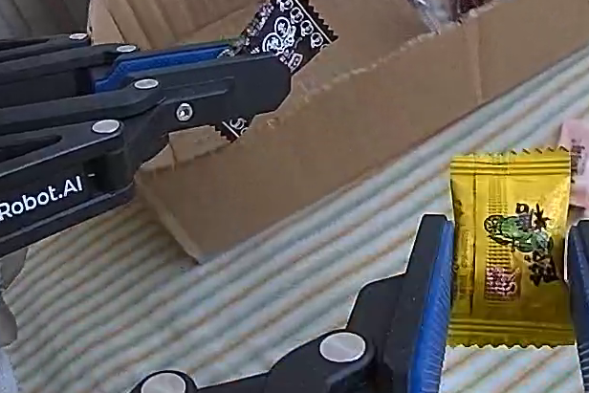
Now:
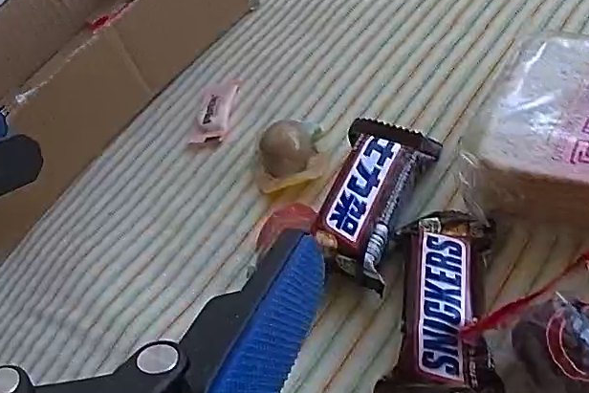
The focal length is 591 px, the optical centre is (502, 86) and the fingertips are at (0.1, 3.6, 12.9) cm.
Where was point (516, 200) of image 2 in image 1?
out of view
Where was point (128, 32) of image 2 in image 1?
[489, 25]
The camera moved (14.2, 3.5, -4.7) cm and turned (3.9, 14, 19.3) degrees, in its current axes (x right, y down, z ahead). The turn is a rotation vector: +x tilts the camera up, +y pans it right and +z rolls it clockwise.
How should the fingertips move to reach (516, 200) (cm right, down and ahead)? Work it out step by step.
Same point in image 1: out of view, so can't triangulate
Estimated depth ≈ 21.0 cm
Right of the camera = (x − centre x) × depth / focal length = (516 − 502) × 21.0 / 591 = 0.5 cm
Down from the camera = (y − centre y) × depth / focal length = (200 − 86) × 21.0 / 591 = 4.1 cm
Offset = (right, down, depth) − fingertips = (0.5, 4.1, 21.0) − (0.1, 3.6, 12.9) = (0.4, 0.5, 8.1) cm
Between the fingers? no
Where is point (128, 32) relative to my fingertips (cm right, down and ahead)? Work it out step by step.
Same point in image 1: (489, 25)
Lens distortion: too large to triangulate
Estimated depth ≈ 28.0 cm
Right of the camera ≈ -20.8 cm
Down from the camera ≈ -3.0 cm
Offset = (right, down, depth) − fingertips = (-20.8, -3.0, 28.0) − (0.1, 3.6, 12.9) = (-20.9, -6.6, 15.1) cm
Between the fingers? no
